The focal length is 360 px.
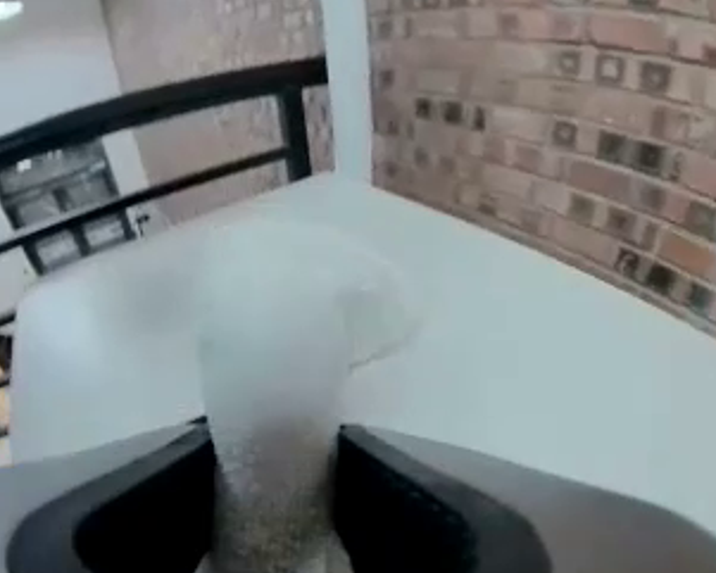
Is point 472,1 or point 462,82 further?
point 462,82

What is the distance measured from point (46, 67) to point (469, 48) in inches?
179.69

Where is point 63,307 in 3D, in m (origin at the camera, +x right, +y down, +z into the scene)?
(-0.397, 0.037, 0.389)

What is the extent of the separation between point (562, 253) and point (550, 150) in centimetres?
19.6

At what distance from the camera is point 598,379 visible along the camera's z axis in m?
0.28

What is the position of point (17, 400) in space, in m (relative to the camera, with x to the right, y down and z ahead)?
(-0.333, 0.125, 0.257)

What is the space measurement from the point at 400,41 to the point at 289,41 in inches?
20.23

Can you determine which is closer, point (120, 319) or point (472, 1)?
point (120, 319)

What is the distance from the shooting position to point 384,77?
80.0 centimetres

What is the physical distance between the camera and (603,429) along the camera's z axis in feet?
0.81

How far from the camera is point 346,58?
0.67 metres

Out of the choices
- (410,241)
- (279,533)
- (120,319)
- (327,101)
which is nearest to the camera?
(279,533)

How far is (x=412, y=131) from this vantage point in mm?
818

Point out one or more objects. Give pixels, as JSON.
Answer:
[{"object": "cloth", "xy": [272, 367]}]

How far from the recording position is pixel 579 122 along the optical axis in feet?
1.78

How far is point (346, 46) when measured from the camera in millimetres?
653

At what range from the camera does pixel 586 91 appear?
0.51 metres

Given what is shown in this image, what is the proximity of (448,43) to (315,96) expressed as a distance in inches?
20.69
